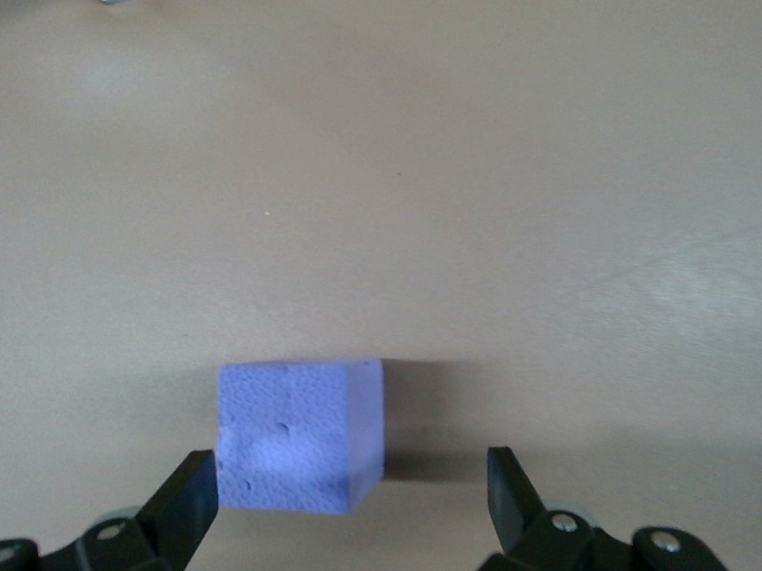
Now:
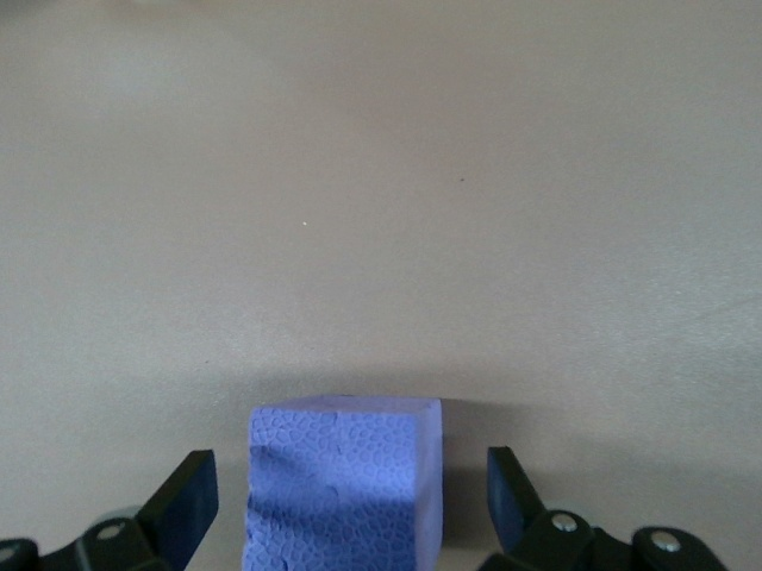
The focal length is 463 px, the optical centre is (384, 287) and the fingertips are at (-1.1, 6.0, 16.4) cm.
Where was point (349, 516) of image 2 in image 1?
[297, 445]
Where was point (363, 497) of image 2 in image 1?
[307, 430]
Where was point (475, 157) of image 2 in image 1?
[409, 154]
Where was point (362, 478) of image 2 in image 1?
[306, 416]
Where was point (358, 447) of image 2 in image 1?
[303, 392]
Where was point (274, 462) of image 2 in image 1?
[238, 407]
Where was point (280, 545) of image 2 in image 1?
[244, 471]
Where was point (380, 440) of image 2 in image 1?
[320, 386]
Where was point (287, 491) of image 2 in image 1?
[248, 429]
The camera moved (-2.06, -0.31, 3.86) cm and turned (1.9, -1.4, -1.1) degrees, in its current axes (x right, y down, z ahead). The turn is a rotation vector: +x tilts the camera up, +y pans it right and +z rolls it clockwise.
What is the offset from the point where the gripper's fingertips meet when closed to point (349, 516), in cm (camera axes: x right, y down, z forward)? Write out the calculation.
In image 1: (297, 445)
Lens distortion: small
Without the rotation = (297, 445) rotated by (-1.9, 1.4, 1.1) degrees = (305, 460)
Shift in y = 460 − 516 = -56 px
Pixels from centre = 460 − 287 = 173 px
Depth = (focal length × move down − pixels from centre × move ahead) / shift = (463 × (-0.31) − 173 × 3.86) / (-56) = (-143.53 − 667.78) / (-56) = -811.31 / (-56) = 14.5 cm
Right of the camera = (x − centre x) × depth / focal length = (349 − 384) × 14.5 / 463 = -1.1 cm
Down from the camera = (y − centre y) × depth / focal length = (516 − 287) × 14.5 / 463 = 7.2 cm
Offset = (right, down, depth) − fingertips = (-1.1, 7.2, 14.5) − (-1.1, 6.0, 16.4) = (0.0, 1.2, -1.9) cm
Between the fingers? maybe
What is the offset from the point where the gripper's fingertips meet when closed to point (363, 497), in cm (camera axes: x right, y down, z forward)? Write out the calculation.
In image 1: (307, 430)
Lens distortion: small
Without the rotation = (307, 430) rotated by (-1.9, 1.4, 1.1) degrees = (315, 445)
Shift in y = 445 − 497 = -52 px
Pixels from centre = 445 − 287 = 158 px
Depth = (focal length × move down − pixels from centre × move ahead) / shift = (463 × (-0.31) − 158 × 3.86) / (-52) = (-143.53 − 609.88) / (-52) = -753.41 / (-52) = 14.5 cm
Right of the camera = (x − centre x) × depth / focal length = (363 − 384) × 14.5 / 463 = -0.7 cm
Down from the camera = (y − centre y) × depth / focal length = (497 − 287) × 14.5 / 463 = 6.6 cm
Offset = (right, down, depth) − fingertips = (-0.7, 6.6, 14.5) − (-1.1, 6.0, 16.4) = (0.4, 0.6, -1.9) cm
Between the fingers? yes
